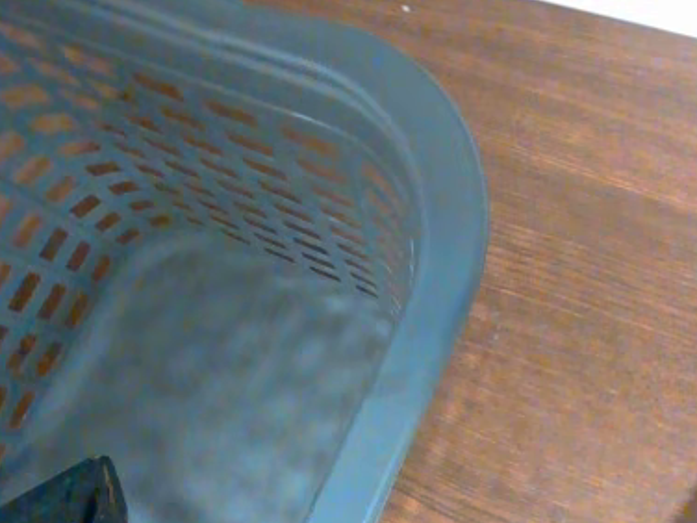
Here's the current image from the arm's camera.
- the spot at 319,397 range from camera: 42.3 centimeters
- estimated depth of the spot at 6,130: 35.1 centimeters
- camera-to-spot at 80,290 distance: 46.3 centimeters
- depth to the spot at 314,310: 44.3 centimeters
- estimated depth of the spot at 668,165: 44.1 centimeters
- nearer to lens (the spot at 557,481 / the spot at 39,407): the spot at 557,481
